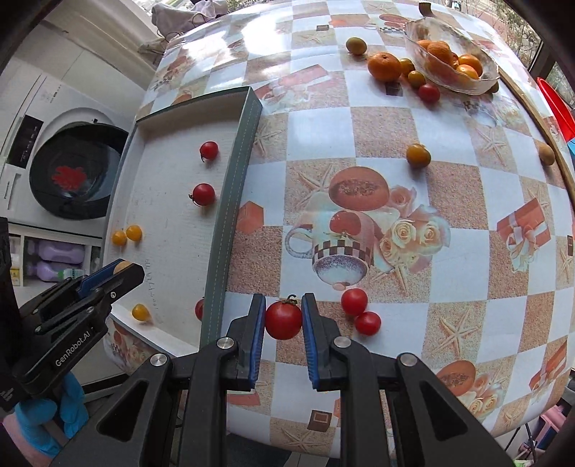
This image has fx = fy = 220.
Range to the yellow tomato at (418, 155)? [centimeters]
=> ~14.6 cm
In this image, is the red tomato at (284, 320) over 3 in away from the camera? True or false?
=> true
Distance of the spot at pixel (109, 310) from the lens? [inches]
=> ~4.8 in
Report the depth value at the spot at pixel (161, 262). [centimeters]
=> ~23.0 cm
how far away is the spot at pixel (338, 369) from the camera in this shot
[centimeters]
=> ~6.7 cm
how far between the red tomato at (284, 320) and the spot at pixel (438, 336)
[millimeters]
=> ~142 mm
